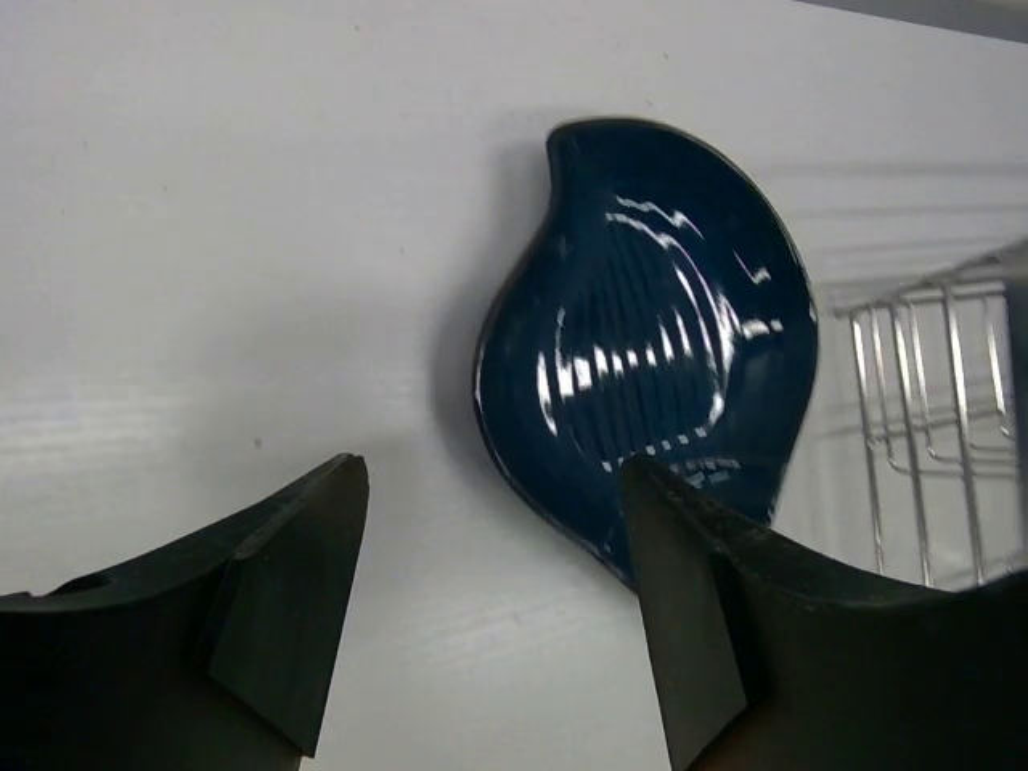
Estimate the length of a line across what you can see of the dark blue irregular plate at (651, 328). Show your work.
Real span: about 16.3 cm
Edges: (588, 546), (714, 150)
Span in pixels = sqrt((714 - 588)^2 + (546 - 150)^2) = 416 px
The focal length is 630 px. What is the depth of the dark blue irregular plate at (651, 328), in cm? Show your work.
Distance = focal length * real span / span in pixels = 630 * 16.3 / 416 = 24.7 cm
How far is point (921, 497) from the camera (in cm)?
33.9
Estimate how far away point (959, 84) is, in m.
0.363
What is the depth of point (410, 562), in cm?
23.3
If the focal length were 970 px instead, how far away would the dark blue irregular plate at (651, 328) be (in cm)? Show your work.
Distance = focal length * real span / span in pixels = 970 * 16.3 / 416 = 38.0 cm
